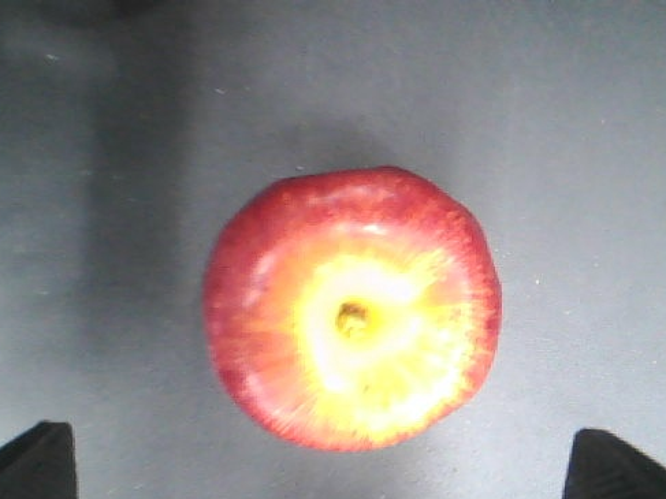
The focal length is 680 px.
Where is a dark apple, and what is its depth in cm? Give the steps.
Position in the image: (353, 293)
Endpoints: (205, 325), (499, 295)
Size in pixels = √((499 − 205)² + (325 − 295)²) = 296 px
Actual size ≈ 7.0 cm
Distance from the camera = focal length × actual size / size in pixels = 680 × 7.0 / 296 = 16.1 cm
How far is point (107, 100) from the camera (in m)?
0.214
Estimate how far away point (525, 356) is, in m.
0.226
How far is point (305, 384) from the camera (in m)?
0.159
